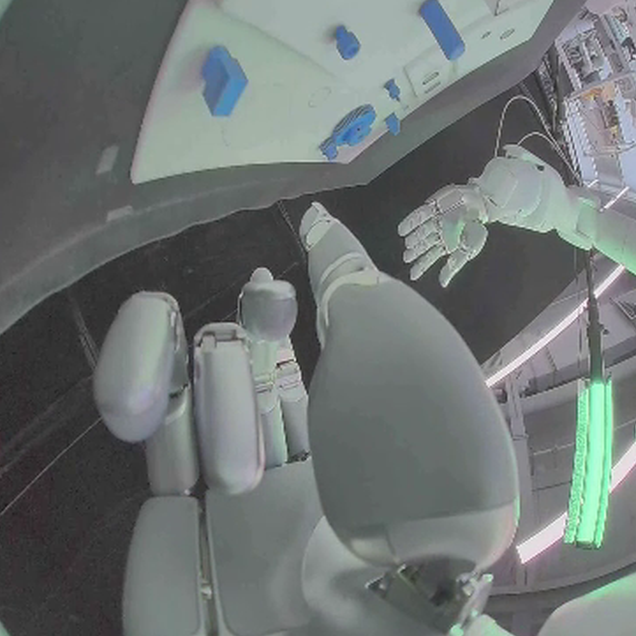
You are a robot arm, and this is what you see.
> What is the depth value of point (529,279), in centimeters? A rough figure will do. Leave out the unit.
103
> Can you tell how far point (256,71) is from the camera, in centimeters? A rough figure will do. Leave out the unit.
12
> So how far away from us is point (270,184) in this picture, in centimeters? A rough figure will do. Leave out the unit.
32
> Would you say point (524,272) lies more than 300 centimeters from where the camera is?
no
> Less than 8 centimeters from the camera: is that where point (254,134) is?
no
